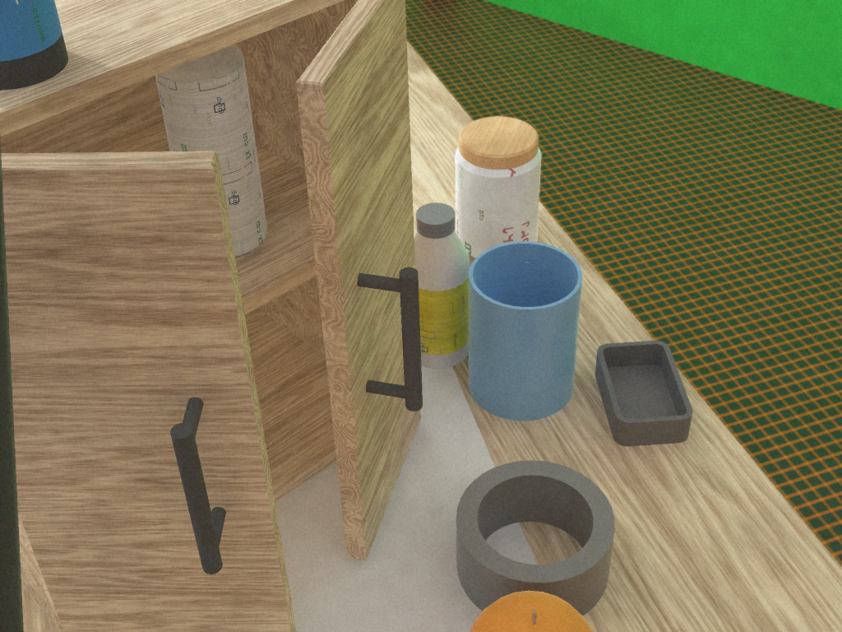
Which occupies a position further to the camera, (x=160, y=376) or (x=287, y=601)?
(x=287, y=601)

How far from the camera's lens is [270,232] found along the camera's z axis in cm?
75.0

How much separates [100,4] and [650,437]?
19.45 inches

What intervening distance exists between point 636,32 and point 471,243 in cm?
251.3

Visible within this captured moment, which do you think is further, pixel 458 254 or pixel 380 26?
pixel 458 254

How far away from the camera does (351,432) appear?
0.687 meters

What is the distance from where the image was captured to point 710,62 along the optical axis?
3.227 metres

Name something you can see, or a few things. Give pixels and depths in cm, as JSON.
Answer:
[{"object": "can", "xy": [223, 126], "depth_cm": 66.5}, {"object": "tray", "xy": [642, 393], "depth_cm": 88.8}]

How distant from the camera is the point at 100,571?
2.164 feet

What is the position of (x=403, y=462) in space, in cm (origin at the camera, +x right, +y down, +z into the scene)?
(-1.3, 10.9, 83.2)

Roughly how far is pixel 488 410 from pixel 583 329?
5.16 inches

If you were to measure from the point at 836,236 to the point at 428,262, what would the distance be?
197.6cm

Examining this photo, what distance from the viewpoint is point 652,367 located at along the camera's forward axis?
912mm

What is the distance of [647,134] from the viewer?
2962 millimetres

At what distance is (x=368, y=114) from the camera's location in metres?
0.617

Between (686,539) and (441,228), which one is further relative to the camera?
(441,228)

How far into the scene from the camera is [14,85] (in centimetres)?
54.0

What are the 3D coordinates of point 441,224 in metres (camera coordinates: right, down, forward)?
(0.016, -0.069, 0.843)
